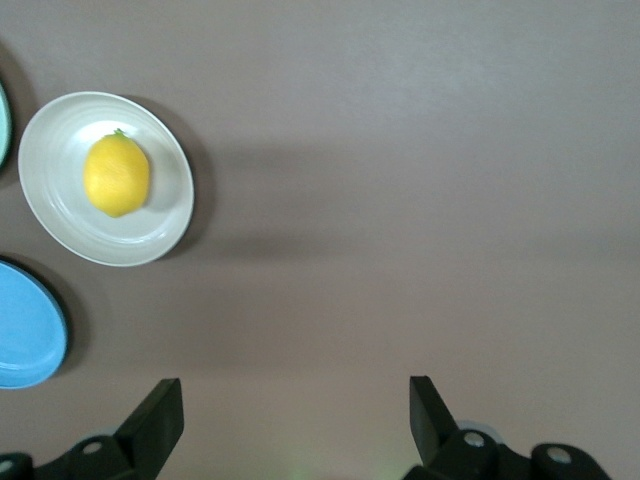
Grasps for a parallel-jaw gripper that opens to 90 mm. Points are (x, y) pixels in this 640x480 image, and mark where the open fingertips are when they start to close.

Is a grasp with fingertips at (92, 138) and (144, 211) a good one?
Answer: Yes

